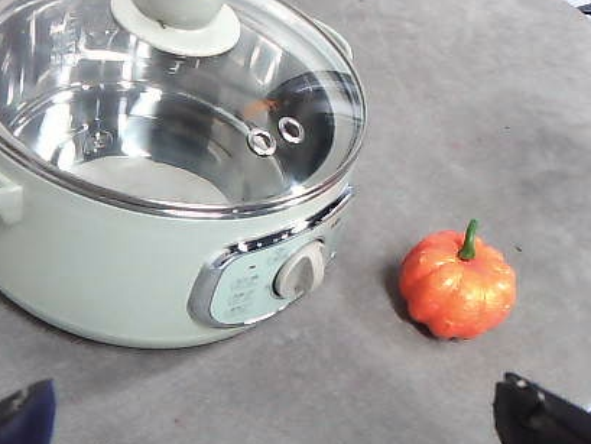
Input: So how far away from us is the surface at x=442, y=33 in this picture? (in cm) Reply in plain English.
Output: The camera is 83.1 cm from the surface at x=442, y=33.
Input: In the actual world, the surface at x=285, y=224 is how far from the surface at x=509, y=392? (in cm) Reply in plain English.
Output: Approximately 22.3 cm.
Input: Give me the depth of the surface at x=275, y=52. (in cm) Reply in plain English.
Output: Roughly 46.8 cm.
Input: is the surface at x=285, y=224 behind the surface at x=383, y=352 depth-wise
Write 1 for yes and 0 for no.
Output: 0
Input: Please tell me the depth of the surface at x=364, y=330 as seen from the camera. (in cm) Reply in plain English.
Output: I'd say 46.9 cm.
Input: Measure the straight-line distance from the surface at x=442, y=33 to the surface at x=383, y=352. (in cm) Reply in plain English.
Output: 50.5 cm or so.
